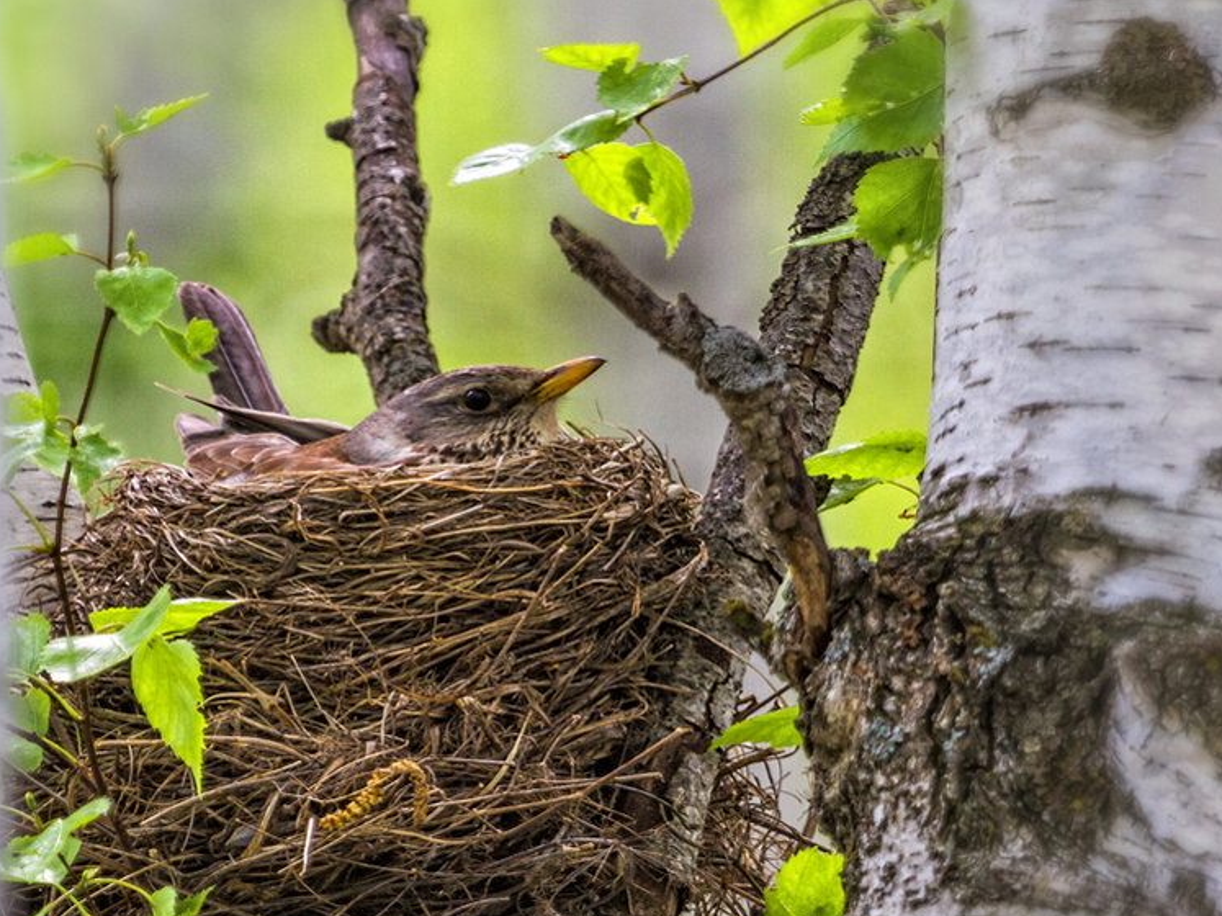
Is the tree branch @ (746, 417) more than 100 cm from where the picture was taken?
No
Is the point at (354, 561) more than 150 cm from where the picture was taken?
No
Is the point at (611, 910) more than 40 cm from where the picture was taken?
Yes
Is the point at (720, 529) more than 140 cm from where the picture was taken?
No
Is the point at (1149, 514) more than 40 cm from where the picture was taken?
Yes
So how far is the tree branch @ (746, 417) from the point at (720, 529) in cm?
22.1
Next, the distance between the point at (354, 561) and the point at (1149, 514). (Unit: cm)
38.0
